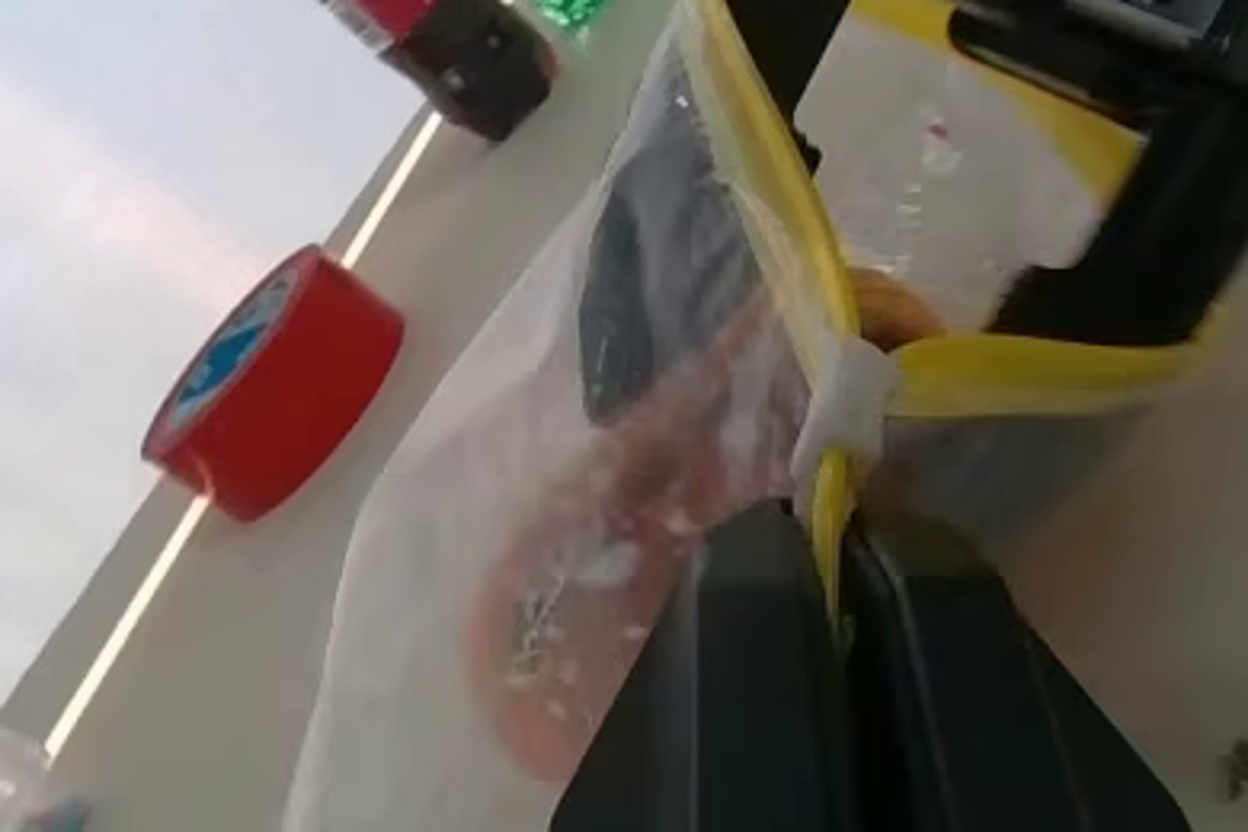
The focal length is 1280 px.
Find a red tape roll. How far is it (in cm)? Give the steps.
Position in the image: (289, 372)
Edges: (195, 490), (361, 283)
Size in the image = sqrt((361 - 195)^2 + (490 - 283)^2) = 265 px
Physical size ≈ 10.4 cm
Depth = focal length * physical size / size in the image = 1280 * 10.4 / 265 = 50.2 cm
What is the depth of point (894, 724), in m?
0.069
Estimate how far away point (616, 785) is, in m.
0.067
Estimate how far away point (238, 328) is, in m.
0.538
